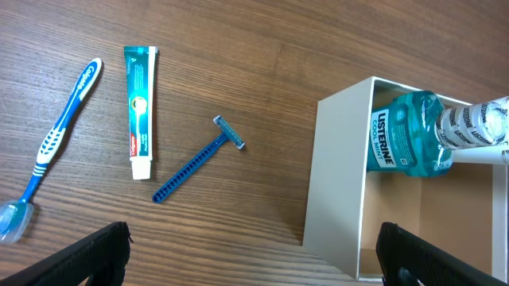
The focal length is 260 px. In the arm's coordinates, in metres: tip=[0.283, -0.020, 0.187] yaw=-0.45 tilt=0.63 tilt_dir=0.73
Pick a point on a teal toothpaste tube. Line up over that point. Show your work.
Teal toothpaste tube: at (140, 55)
Where the gripper would land: (205, 193)
Error right in the picture ≈ -0.074 m
Error up in the picture ≈ 0.147 m
Picture right, in the arm's axes = (cos(yaw), sin(yaw)) = (cos(-0.45), sin(-0.45)) = (0.900, -0.435)
Picture up, in the arm's axes = (-sin(yaw), cos(yaw)) = (0.435, 0.900)
Move = error right · picture right + error up · picture up = -0.074 · (0.900, -0.435) + 0.147 · (0.435, 0.900) = (-0.003, 0.164) m
Target = tip + move = (0.283, -0.020) + (-0.003, 0.164) = (0.280, 0.144) m
Distance to move = √((-0.003)² + 0.164²) = 0.164 m
Lined up before the move (within 0.02 m)? 0.164 ≥ 0.02, so no
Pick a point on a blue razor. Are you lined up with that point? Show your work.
Blue razor: at (228, 135)
Where the gripper would land: (205, 193)
Error right in the picture ≈ 0.023 m
Error up in the picture ≈ 0.065 m
Picture right, in the arm's axes = (cos(yaw), sin(yaw)) = (cos(-0.45), sin(-0.45)) = (0.900, -0.435)
Picture up, in the arm's axes = (-sin(yaw), cos(yaw)) = (0.435, 0.900)
Move = error right · picture right + error up · picture up = 0.023 · (0.900, -0.435) + 0.065 · (0.435, 0.900) = (0.049, 0.048) m
Target = tip + move = (0.283, -0.020) + (0.049, 0.048) = (0.332, 0.028) m
Distance to move = √(0.049² + 0.048²) = 0.069 m
Lined up (within 0.02 m)? 0.069 ≥ 0.02, so no
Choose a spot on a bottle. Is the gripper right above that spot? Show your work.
Bottle: at (419, 130)
Where the gripper would land: (205, 193)
Error right in the picture ≈ 0.165 m
Error up in the picture ≈ 0.061 m
Picture right, in the arm's axes = (cos(yaw), sin(yaw)) = (cos(-0.45), sin(-0.45)) = (0.900, -0.435)
Picture up, in the arm's axes = (-sin(yaw), cos(yaw)) = (0.435, 0.900)
Move = error right · picture right + error up · picture up = 0.165 · (0.900, -0.435) + 0.061 · (0.435, 0.900) = (0.175, -0.017) m
Target = tip + move = (0.283, -0.020) + (0.175, -0.017) = (0.458, -0.037) m
Distance to move = √(0.175² + (-0.017)²) = 0.176 m
Lined up (within 0.02 m)? 0.176 ≥ 0.02, so no
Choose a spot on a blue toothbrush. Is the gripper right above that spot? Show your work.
Blue toothbrush: at (17, 210)
Where the gripper would land: (205, 193)
Error right in the picture ≈ -0.167 m
Error up in the picture ≈ -0.012 m
Picture right, in the arm's axes = (cos(yaw), sin(yaw)) = (cos(-0.45), sin(-0.45)) = (0.900, -0.435)
Picture up, in the arm's axes = (-sin(yaw), cos(yaw)) = (0.435, 0.900)
Move = error right · picture right + error up · picture up = -0.167 · (0.900, -0.435) + (-0.012) · (0.435, 0.900) = (-0.156, 0.062) m
Target = tip + move = (0.283, -0.020) + (-0.156, 0.062) = (0.127, 0.042) m
Distance to move = √((-0.156)² + 0.062²) = 0.168 m
Lined up (within 0.02 m)? 0.168 ≥ 0.02, so no
